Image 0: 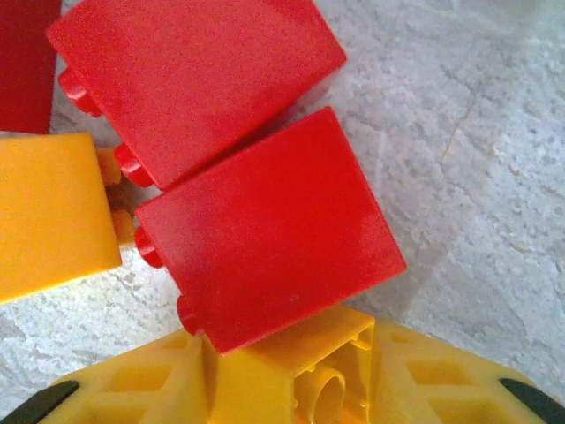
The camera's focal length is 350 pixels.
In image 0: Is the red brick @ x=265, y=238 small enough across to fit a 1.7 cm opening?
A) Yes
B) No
B
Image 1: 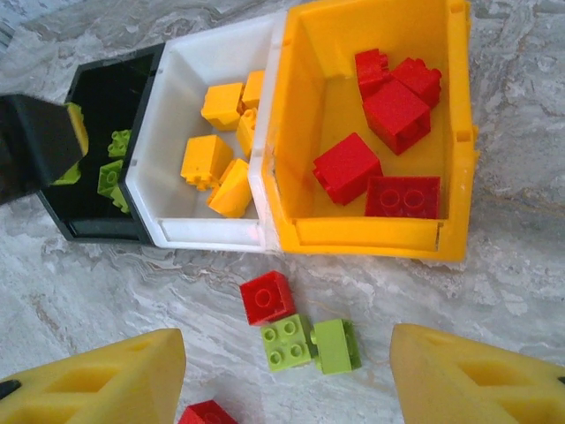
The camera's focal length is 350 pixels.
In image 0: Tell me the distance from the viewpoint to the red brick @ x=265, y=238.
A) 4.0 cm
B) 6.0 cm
B
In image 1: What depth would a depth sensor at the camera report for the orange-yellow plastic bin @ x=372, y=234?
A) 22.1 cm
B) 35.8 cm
A
